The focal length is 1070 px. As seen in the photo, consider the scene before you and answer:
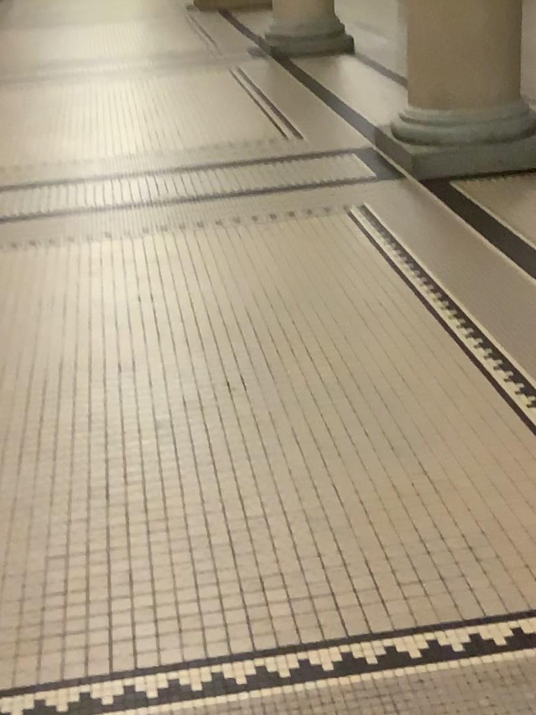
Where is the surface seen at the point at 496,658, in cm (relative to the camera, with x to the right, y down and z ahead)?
(41, 53, 198)

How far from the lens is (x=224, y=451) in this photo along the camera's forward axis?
8.92 feet

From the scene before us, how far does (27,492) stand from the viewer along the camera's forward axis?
260cm

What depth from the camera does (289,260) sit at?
13.1ft

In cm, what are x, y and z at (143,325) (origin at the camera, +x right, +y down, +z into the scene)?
(-41, -10, 350)

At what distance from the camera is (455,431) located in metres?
2.74

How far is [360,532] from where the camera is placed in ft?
7.76

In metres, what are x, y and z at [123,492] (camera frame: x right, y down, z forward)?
(-0.35, 0.32, 2.57)

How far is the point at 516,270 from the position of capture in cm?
372

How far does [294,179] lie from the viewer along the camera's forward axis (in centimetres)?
492

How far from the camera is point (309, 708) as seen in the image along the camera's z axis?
1898 millimetres

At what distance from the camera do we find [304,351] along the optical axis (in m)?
3.25
